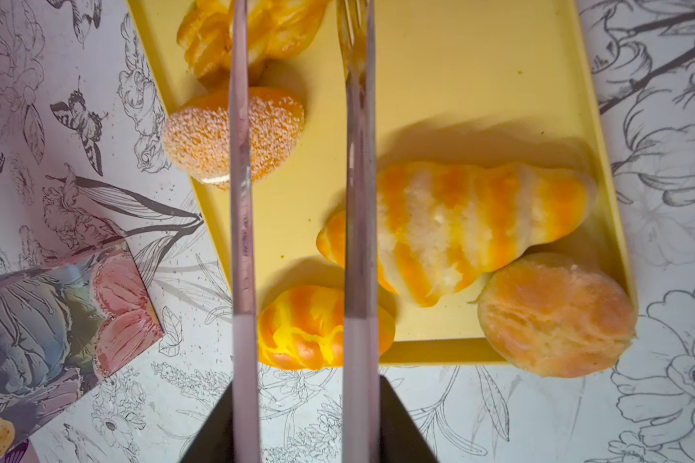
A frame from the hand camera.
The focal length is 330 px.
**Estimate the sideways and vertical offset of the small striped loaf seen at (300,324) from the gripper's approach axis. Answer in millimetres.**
left by 8 millimetres, down by 86 millimetres

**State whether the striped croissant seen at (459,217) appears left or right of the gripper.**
right

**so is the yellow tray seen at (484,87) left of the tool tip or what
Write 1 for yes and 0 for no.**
0

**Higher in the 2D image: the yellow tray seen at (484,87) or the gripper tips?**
the yellow tray seen at (484,87)

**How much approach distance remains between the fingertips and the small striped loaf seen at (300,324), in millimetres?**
approximately 113 millimetres

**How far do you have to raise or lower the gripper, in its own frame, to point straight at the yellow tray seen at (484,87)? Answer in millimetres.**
up by 63 millimetres

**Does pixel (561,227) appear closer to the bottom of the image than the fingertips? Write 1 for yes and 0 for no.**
0

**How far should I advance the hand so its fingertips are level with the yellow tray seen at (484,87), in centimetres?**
approximately 13.1 centimetres

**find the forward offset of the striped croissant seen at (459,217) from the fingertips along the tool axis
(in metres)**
approximately 0.086 metres

